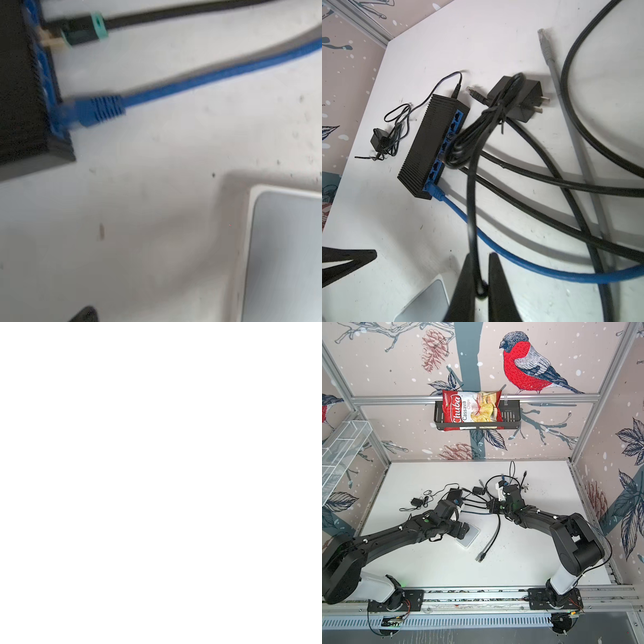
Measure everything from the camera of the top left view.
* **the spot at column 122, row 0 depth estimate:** 7 in.
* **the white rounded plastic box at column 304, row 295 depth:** 5 in.
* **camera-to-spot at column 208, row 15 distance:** 7 in.
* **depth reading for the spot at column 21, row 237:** 7 in.
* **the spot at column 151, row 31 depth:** 7 in.
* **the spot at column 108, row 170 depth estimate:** 7 in.
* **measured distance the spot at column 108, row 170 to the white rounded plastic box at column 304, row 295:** 5 in.
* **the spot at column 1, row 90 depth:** 6 in.
